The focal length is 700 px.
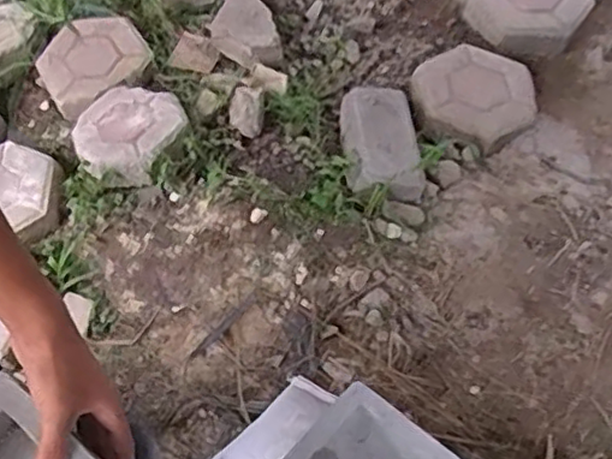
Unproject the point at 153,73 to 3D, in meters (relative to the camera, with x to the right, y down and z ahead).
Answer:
(-0.286, -0.284, 1.313)

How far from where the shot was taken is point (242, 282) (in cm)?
109.3

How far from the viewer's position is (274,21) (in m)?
1.43

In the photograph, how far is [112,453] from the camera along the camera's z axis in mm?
531

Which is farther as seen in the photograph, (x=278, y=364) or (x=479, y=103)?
(x=479, y=103)

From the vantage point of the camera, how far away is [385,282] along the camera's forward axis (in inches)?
42.47

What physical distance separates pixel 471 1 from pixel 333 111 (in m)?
0.41

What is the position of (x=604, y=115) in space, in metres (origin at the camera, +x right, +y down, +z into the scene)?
(0.514, -0.191, 1.374)

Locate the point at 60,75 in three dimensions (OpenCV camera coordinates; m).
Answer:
(-0.446, -0.278, 1.262)

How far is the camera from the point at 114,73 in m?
1.28

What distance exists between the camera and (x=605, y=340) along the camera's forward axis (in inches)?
41.99

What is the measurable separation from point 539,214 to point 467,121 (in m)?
0.20

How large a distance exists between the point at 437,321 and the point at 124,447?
1.995 ft

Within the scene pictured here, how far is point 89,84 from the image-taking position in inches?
49.72

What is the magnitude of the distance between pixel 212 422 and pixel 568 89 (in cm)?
90.0

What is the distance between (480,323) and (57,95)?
830 millimetres

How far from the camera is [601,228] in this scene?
1210mm

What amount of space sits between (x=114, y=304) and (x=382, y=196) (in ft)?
1.49

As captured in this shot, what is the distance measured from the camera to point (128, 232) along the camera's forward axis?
1128 millimetres

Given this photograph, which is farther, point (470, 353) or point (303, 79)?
point (303, 79)

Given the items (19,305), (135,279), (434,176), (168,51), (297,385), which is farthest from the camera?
(168,51)

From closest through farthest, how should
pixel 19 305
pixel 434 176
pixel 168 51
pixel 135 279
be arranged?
1. pixel 19 305
2. pixel 135 279
3. pixel 434 176
4. pixel 168 51

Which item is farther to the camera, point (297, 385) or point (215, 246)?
point (215, 246)
